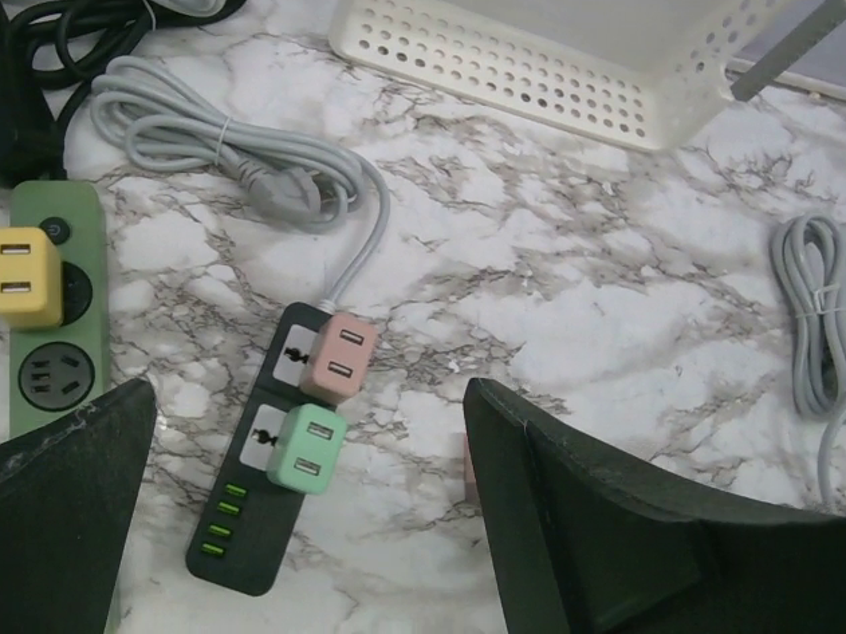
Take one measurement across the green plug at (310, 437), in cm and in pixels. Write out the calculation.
True size: about 4.1 cm
Edge pixels: (292, 490), (321, 408)
Size in the image = sqrt((321 - 292)^2 + (490 - 408)^2) = 87 px
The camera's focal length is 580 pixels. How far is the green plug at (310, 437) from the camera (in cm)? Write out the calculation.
Depth = focal length * true size / size in the image = 580 * 4.1 / 87 = 27.3 cm
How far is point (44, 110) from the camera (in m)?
0.316
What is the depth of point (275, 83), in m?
0.407
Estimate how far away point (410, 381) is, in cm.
38.0
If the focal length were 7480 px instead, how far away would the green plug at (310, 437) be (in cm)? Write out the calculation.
Depth = focal length * true size / size in the image = 7480 * 4.1 / 87 = 352.5 cm
